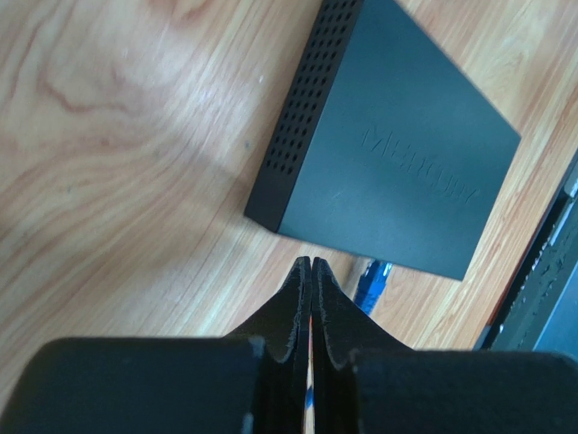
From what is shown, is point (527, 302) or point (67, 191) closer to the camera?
point (67, 191)

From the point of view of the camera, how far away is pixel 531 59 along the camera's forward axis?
0.267m

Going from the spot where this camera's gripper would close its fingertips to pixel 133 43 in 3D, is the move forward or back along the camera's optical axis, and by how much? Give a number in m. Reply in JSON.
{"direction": "back", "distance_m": 0.026}

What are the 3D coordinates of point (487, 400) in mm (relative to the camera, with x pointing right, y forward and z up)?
(16, 29, -14)

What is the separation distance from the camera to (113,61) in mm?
121

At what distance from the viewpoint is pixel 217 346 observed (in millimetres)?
34

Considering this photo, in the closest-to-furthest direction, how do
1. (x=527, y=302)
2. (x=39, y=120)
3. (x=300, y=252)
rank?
1. (x=39, y=120)
2. (x=300, y=252)
3. (x=527, y=302)

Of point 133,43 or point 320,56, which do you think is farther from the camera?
point 320,56

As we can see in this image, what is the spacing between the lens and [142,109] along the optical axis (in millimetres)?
130

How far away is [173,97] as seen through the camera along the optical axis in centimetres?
13.4

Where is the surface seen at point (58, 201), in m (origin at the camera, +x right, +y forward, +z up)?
(-0.070, 0.123, 0.005)

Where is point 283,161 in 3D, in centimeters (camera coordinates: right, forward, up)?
(-0.2, 15.1, 2.1)

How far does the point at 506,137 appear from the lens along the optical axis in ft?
0.736

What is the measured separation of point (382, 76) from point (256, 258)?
0.093m

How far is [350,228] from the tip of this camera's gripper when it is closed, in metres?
0.030

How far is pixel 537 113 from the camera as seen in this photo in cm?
29.6

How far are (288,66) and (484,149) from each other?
0.127 metres

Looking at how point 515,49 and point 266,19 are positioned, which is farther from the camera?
point 515,49

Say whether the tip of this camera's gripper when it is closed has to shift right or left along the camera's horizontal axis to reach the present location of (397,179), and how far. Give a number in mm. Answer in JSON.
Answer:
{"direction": "right", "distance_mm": 41}

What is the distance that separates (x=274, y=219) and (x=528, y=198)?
286 millimetres

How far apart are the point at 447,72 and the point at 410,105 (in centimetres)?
2.9

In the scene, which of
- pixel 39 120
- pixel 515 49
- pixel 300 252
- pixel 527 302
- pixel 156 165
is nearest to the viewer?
pixel 39 120

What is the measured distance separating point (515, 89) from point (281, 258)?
21.3 cm

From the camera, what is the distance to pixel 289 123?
153 millimetres

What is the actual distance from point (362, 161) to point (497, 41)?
0.499ft

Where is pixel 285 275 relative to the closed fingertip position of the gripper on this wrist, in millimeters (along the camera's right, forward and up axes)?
(-10, 37, -7)

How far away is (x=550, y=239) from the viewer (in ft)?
1.277
